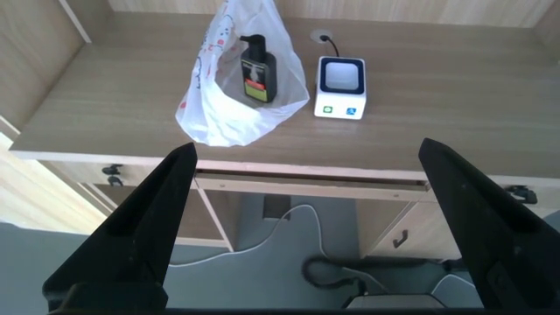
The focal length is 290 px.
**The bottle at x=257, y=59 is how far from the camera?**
52.5 cm.

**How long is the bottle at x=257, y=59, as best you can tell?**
13.0 cm.

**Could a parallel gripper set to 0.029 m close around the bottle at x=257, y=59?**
No.

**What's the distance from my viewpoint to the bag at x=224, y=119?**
47.4 cm.

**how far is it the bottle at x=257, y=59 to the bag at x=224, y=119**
13.6 cm.

